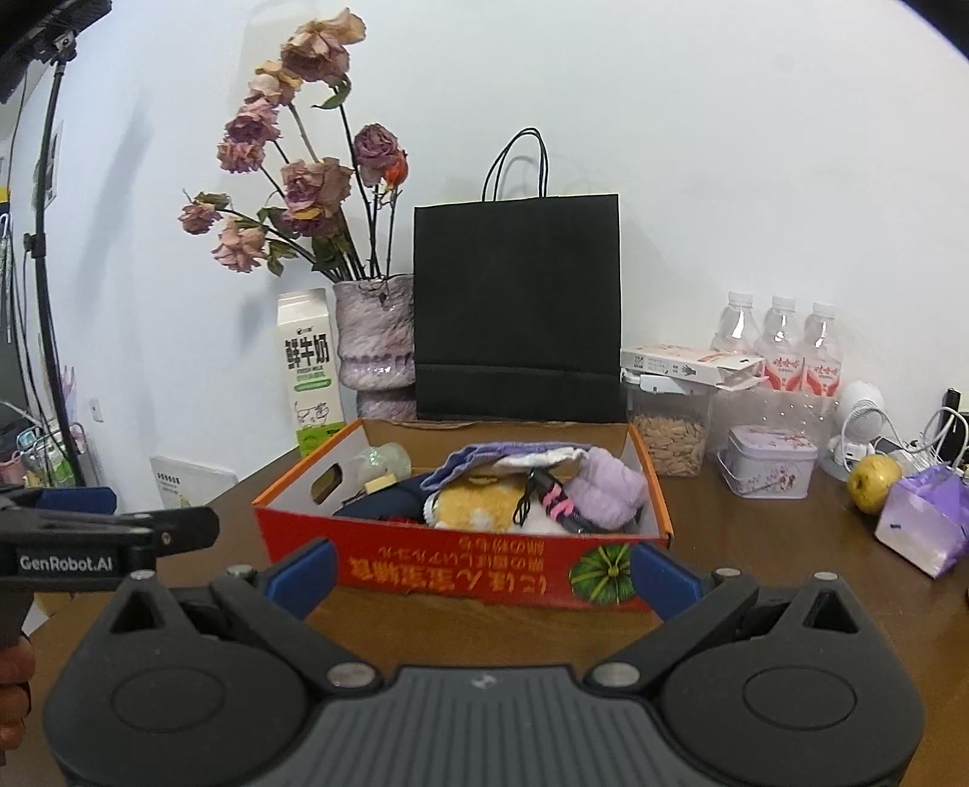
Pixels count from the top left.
Any idea how wide the lilac cloth at pixel [607, 493] is? I need it in cm.
Answer:
5.7 cm
In this image, which is closer: the box at pixel [307, 345] or the lilac cloth at pixel [607, 493]?
Answer:
The lilac cloth
